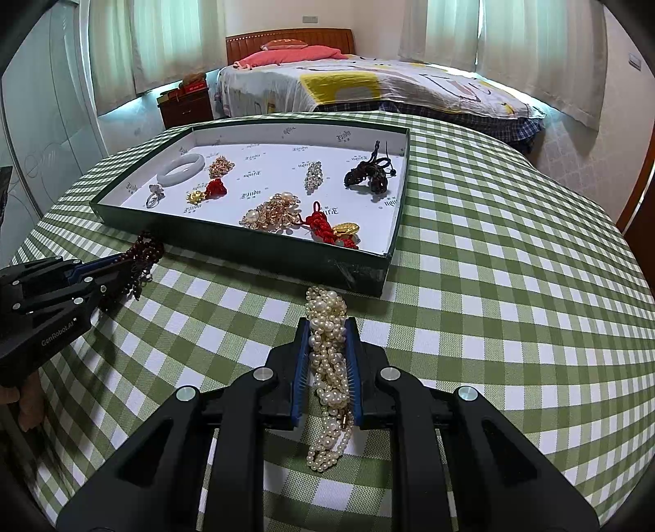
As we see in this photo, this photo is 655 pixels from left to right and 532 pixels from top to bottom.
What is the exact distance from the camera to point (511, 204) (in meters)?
0.21

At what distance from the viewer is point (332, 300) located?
12.4 centimetres

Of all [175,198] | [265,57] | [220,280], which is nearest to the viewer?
[220,280]

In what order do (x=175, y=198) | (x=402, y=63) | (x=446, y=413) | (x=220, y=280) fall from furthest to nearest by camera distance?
(x=402, y=63), (x=175, y=198), (x=220, y=280), (x=446, y=413)

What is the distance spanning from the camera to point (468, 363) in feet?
0.37

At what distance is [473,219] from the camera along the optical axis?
7.55 inches

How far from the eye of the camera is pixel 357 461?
8.4 cm

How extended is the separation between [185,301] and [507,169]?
402mm

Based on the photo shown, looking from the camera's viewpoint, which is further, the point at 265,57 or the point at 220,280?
the point at 265,57

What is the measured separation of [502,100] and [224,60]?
222.1cm

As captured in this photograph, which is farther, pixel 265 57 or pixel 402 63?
pixel 265 57

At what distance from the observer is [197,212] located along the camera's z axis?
20.6 cm

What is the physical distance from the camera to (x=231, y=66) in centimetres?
160.3

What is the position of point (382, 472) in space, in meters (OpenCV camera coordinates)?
(0.024, 0.090, 0.080)

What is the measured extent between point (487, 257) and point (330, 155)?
7.74 inches

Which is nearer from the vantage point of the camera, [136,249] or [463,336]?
[463,336]

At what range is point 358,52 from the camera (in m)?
2.00

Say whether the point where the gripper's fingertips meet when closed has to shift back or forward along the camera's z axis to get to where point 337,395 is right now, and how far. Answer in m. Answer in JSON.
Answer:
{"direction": "back", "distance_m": 0.030}

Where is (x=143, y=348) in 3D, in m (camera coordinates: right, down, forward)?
(-0.114, 0.052, 0.119)

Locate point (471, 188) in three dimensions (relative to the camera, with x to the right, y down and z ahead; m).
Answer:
(0.152, -0.080, 0.229)

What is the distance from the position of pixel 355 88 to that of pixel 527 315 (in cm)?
62.1

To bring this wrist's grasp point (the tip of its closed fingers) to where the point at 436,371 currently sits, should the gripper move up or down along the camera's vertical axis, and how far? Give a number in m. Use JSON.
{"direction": "down", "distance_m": 0.018}

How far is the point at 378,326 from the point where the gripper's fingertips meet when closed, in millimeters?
26

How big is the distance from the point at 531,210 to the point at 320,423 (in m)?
0.29

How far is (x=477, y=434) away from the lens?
0.154 ft

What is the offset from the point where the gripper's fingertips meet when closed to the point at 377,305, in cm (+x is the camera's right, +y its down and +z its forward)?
(2.7, -1.3, 1.0)

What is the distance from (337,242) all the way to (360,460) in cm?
12.2
